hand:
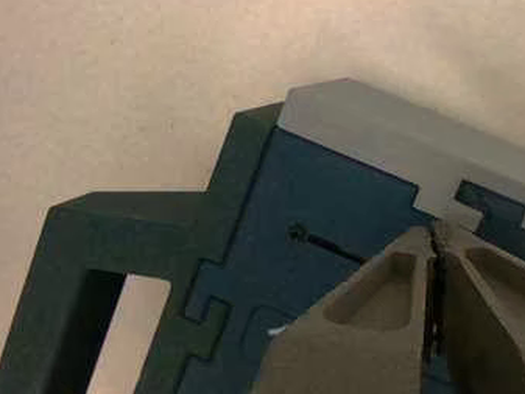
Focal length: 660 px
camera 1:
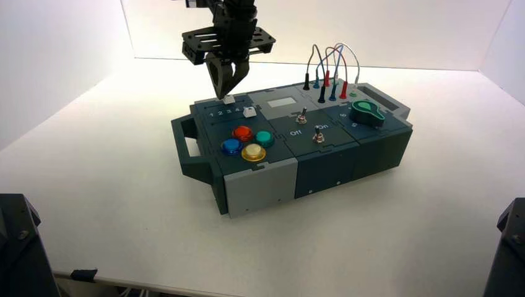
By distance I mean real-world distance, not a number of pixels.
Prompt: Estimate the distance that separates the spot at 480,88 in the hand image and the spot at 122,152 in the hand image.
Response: Around 5.5 inches, point to point.

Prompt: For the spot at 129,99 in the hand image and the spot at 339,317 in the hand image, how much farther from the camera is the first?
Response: About 6.9 inches.

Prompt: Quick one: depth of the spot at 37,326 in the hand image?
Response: I'd estimate 7.5 inches.

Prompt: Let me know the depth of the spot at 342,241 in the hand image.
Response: I'd say 6.4 inches.

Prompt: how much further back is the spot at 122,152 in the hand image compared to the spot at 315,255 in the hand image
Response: Roughly 4.3 inches.

